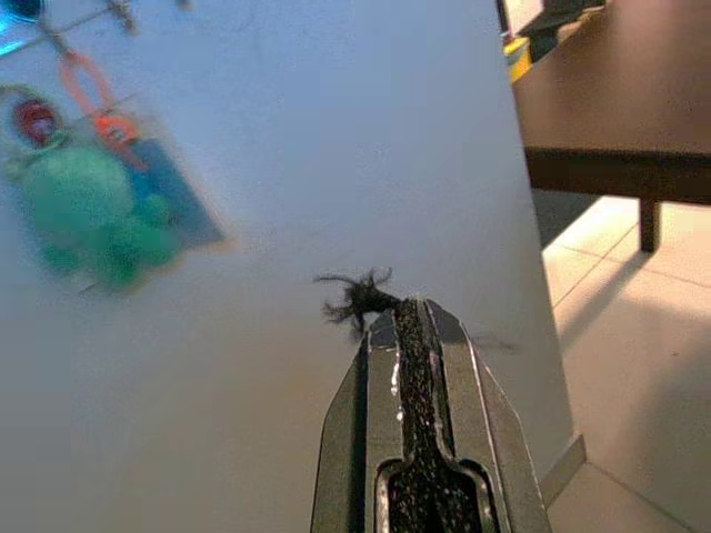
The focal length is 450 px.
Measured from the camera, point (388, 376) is 8 cm away.
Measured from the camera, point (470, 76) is 46 cm away.
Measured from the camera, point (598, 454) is 89 cm away.
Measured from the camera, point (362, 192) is 43 cm away.
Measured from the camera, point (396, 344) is 9 cm away.
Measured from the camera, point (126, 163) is 31 cm away.
